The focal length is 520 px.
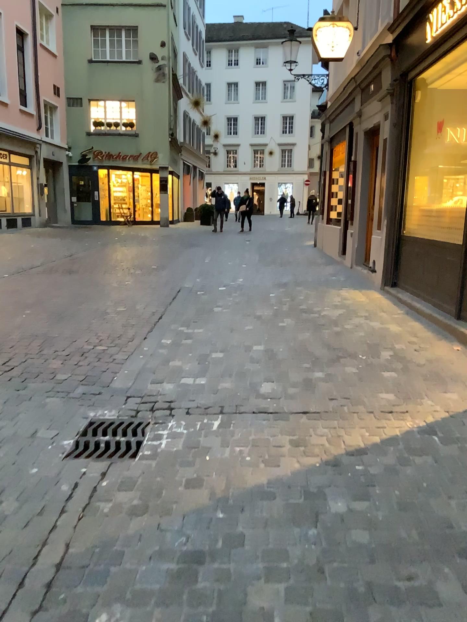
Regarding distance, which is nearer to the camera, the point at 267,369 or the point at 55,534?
the point at 55,534

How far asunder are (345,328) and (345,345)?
557mm

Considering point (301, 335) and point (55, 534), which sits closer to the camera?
point (55, 534)

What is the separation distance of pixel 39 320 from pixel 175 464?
117 inches

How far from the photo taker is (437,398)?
10.7 feet

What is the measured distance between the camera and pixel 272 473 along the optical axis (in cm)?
239

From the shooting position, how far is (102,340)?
4547 mm

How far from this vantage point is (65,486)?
2.31 metres

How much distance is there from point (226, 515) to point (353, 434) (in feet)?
3.20

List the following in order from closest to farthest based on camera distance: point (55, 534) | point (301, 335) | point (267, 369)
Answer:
1. point (55, 534)
2. point (267, 369)
3. point (301, 335)

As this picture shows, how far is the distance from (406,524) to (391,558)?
220 millimetres

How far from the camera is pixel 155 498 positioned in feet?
7.24

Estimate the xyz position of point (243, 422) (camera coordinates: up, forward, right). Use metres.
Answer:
(-0.68, 2.95, 0.06)

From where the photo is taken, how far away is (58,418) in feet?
9.90

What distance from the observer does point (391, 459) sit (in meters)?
2.50

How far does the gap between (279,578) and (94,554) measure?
0.67 meters

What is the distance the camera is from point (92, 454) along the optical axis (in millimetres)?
2600

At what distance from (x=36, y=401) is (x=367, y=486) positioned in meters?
2.06

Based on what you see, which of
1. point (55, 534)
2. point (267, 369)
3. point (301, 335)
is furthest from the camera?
point (301, 335)

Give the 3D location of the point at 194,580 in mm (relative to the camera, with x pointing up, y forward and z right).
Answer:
(-923, 1723, -126)

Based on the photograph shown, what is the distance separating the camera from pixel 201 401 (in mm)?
3299

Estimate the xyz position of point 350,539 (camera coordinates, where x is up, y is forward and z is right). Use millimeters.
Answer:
(-878, 1926, 439)
